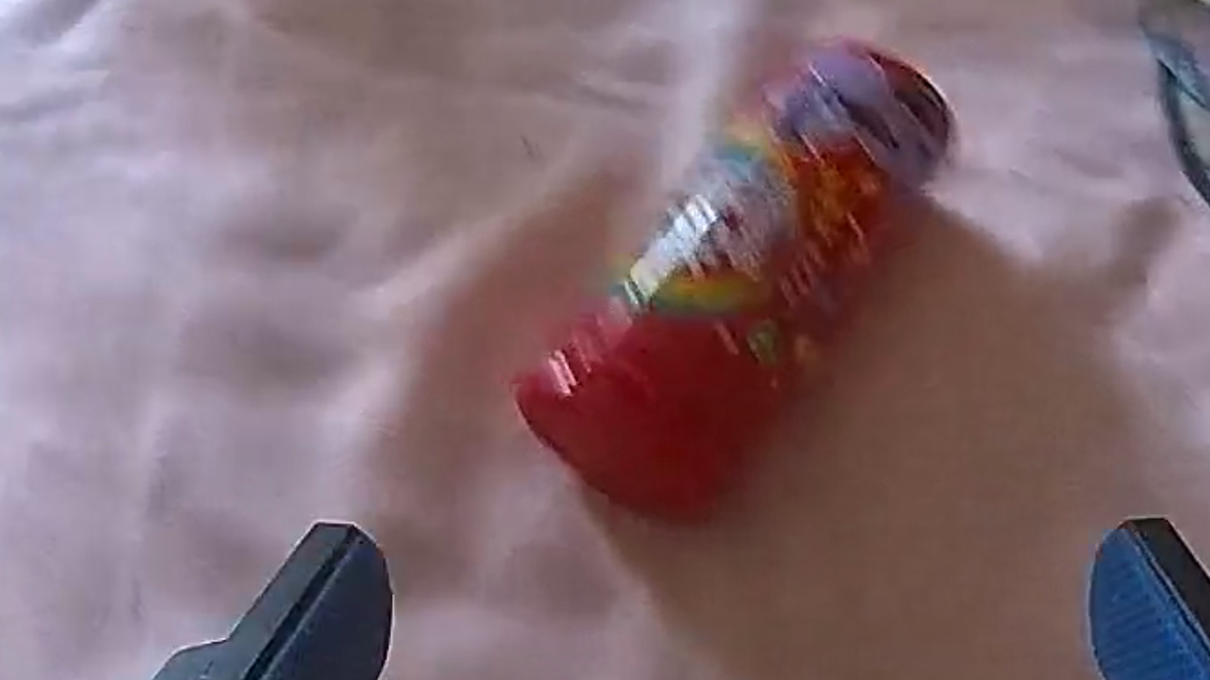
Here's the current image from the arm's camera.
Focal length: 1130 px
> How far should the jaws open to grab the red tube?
3.1 cm.
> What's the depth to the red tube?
16.5 cm.
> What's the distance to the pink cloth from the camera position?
18.6 cm.
